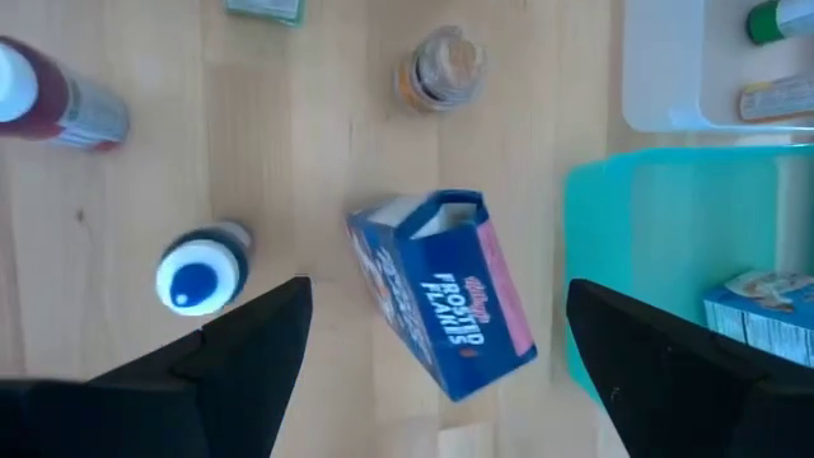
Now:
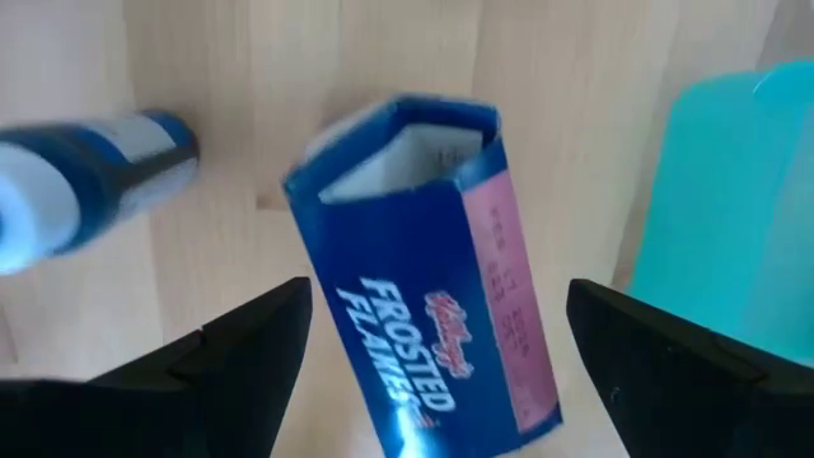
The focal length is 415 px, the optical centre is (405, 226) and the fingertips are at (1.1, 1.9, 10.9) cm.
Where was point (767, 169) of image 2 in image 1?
[621, 213]
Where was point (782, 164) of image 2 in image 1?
[627, 209]
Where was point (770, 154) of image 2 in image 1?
[620, 205]
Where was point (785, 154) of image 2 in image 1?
[627, 204]
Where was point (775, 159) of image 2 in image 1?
[623, 207]
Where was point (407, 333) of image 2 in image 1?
[458, 300]
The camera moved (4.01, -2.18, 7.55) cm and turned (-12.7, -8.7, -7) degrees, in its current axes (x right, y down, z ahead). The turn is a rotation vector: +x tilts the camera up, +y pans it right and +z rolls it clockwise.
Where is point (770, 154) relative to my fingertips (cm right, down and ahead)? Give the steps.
Same point in image 1: (620, 205)
Lens distortion: small
Corrected for the turn = (620, 205) rotated by (12.7, 8.7, 7) degrees = (723, 138)
Disparity in x = 723 − 770 = -47 px
Pixels from centre = 723 − 405 = 318 px
Depth = (focal length × move right − pixels from centre × move ahead) / disparity = (415 × 4.01 − 318 × 7.55) / (-47) = (1664.15 − 2400.9) / (-47) = -736.75 / (-47) = 15.7 cm
Right of the camera ≈ 14.0 cm
Down from the camera ≈ -2.7 cm
From the fingertips = (right, down, depth) − fingertips = (14.0, -2.7, 15.7) − (1.1, 1.9, 10.9) = (12.9, -4.6, 4.8) cm
Between the fingers? no
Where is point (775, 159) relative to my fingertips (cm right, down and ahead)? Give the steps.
Same point in image 1: (623, 207)
Lens distortion: small
Corrected for the turn = (623, 207) rotated by (12.7, 8.7, 7) degrees = (726, 141)
Disparity in x = 726 − 775 = -49 px
Pixels from centre = 726 − 405 = 321 px
Depth = (focal length × move right − pixels from centre × move ahead) / disparity = (415 × 4.01 − 321 × 7.55) / (-49) = (1664.15 − 2423.55) / (-49) = -759.4 / (-49) = 15.5 cm
Right of the camera ≈ 14.0 cm
Down from the camera ≈ -2.5 cm
From the fingertips = (right, down, depth) − fingertips = (14.0, -2.5, 15.5) − (1.1, 1.9, 10.9) = (12.9, -4.4, 4.6) cm
Between the fingers? no
